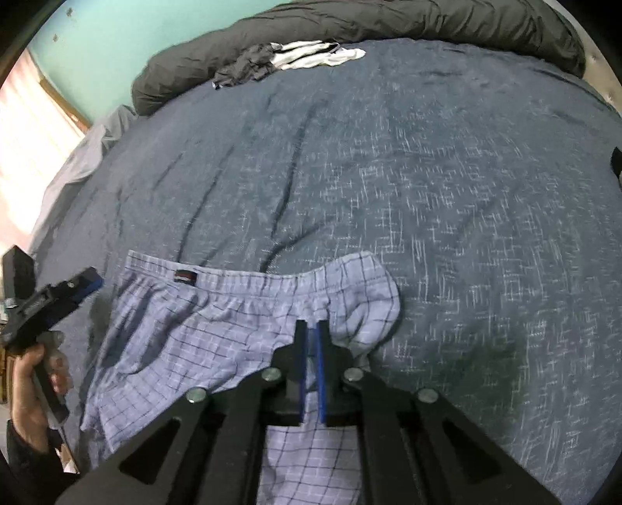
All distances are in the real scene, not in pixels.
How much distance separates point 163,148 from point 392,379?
1.875 feet

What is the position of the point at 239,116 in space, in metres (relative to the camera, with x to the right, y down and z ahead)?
(-0.126, -0.268, 0.346)

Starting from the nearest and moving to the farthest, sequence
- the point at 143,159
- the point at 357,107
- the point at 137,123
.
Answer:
1. the point at 357,107
2. the point at 143,159
3. the point at 137,123

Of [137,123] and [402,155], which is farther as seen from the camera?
[137,123]

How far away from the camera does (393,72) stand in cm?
29.6

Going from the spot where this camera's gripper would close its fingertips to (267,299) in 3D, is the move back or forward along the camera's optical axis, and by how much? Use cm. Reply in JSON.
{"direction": "forward", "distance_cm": 4.6}

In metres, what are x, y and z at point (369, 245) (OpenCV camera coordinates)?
(0.043, -0.017, 0.172)

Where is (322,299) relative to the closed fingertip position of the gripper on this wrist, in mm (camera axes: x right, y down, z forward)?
(6, -16, 31)

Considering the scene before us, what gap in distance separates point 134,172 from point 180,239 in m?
0.370

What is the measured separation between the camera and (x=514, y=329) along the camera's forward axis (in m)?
0.116

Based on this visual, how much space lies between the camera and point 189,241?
0.232 meters

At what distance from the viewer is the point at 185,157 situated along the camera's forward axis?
0.335 metres

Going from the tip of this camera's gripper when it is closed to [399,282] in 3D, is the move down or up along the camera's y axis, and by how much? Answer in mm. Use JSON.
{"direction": "up", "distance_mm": 27}

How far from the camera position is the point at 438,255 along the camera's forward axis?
0.154 m

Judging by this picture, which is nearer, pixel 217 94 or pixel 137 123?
pixel 217 94

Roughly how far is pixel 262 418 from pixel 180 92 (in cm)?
102.1

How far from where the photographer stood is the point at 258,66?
0.435 meters

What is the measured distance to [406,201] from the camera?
0.179 metres

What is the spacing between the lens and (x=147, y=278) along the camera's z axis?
219 millimetres

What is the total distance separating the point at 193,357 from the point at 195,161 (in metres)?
0.290

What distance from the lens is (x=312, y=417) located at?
12.0 centimetres

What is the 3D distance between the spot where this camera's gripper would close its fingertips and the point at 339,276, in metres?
0.049

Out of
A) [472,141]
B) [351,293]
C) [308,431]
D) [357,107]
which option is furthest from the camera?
[357,107]

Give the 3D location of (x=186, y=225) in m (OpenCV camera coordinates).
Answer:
(-0.142, -0.050, 0.245)

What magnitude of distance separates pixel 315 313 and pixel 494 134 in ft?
0.910

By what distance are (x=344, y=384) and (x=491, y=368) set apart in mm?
115

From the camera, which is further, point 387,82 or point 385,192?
point 387,82
